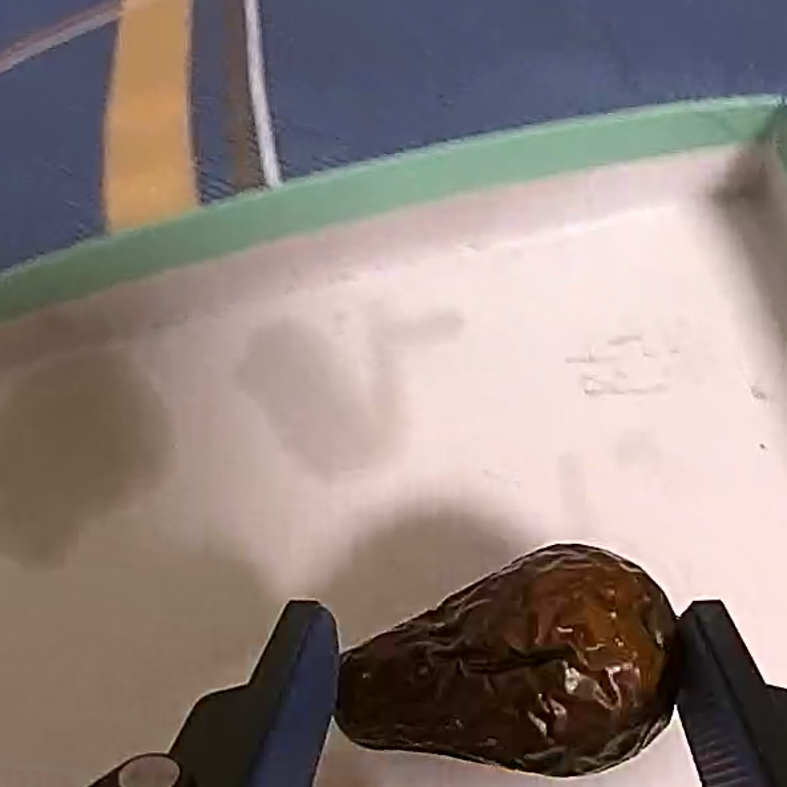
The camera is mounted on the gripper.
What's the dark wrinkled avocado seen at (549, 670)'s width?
2.9 cm
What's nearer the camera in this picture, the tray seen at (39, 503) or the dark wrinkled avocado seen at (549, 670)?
The dark wrinkled avocado
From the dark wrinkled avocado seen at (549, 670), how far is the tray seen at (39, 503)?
12.8 cm
